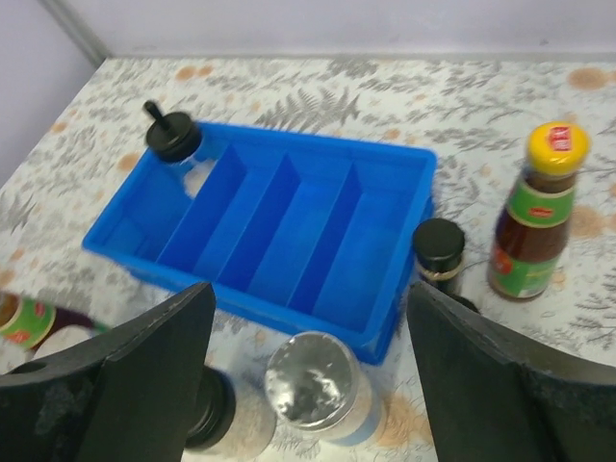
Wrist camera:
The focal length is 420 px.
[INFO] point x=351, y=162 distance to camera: 44.6 centimetres.
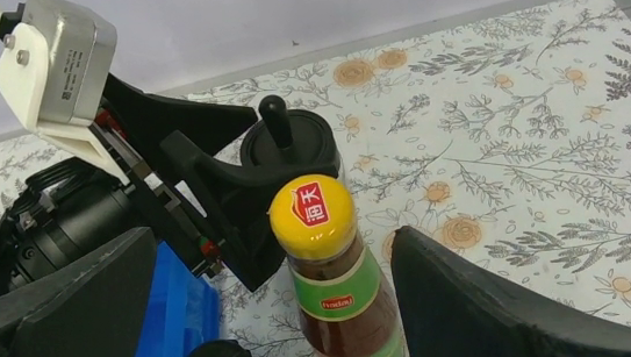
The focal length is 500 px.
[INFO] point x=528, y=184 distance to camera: 39.9 centimetres.
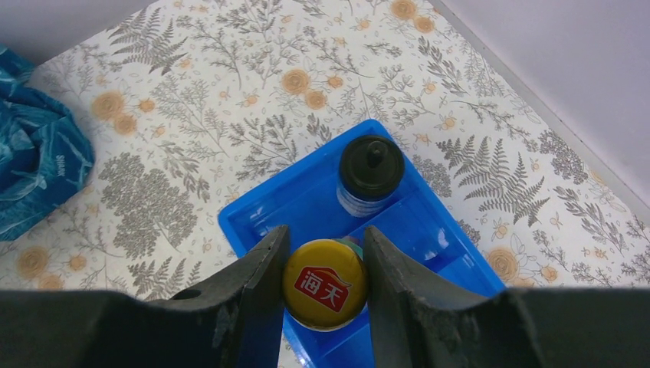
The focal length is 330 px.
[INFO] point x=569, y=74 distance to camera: 41.4 centimetres.
